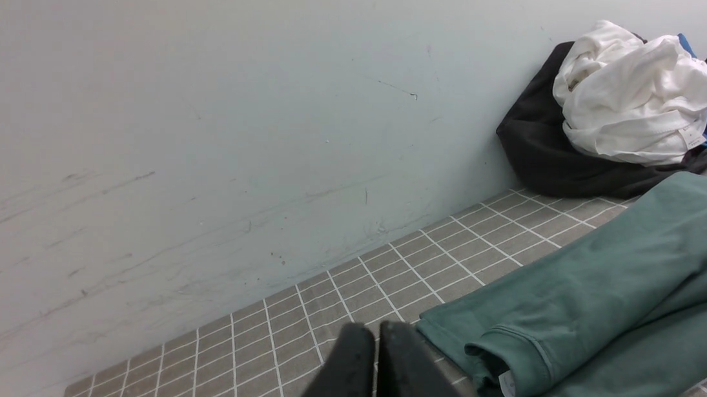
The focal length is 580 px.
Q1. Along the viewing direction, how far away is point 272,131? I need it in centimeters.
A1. 71.4 centimeters

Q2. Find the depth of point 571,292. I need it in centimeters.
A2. 46.9 centimeters

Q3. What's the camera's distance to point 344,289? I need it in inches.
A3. 29.1 inches

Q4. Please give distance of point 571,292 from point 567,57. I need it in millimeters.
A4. 417 millimeters

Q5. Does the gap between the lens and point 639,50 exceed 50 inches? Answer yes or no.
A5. no

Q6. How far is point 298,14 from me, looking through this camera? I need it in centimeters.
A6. 67.9 centimeters

